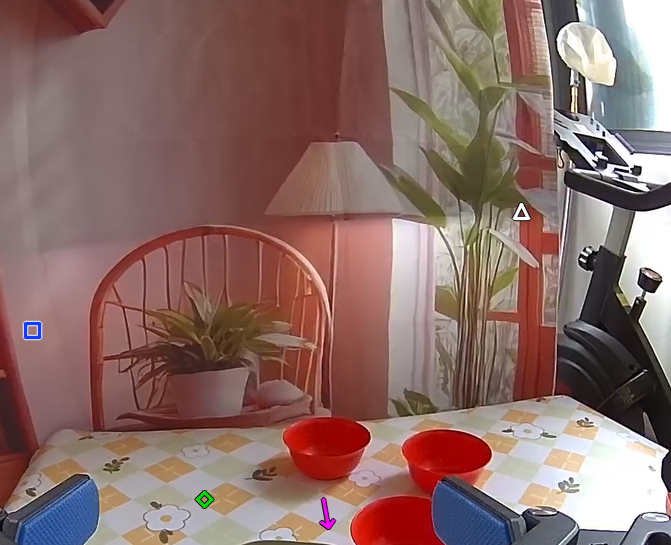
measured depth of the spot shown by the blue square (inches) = 29
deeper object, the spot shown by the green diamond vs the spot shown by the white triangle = spot shown by the white triangle
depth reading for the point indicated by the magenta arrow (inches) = 22
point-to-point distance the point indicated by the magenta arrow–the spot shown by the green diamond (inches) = 7
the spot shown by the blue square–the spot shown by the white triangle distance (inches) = 36
